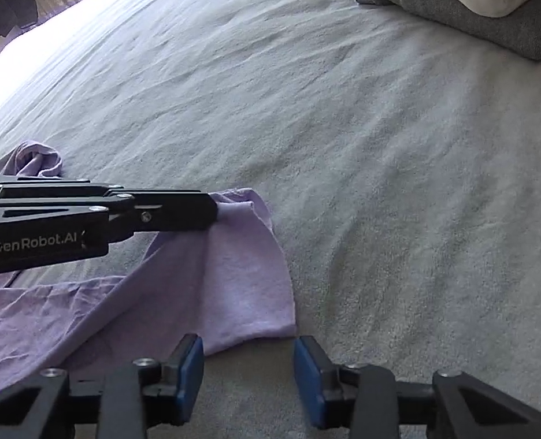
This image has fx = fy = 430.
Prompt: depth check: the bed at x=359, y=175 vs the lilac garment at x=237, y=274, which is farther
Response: The bed.

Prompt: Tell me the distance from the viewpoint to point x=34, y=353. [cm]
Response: About 22.7 cm.

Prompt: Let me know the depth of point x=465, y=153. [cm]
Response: About 18.6 cm.

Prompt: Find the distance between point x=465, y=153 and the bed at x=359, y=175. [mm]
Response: About 53 mm.

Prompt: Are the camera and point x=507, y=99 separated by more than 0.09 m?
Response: Yes.

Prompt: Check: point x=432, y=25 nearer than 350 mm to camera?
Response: Yes.

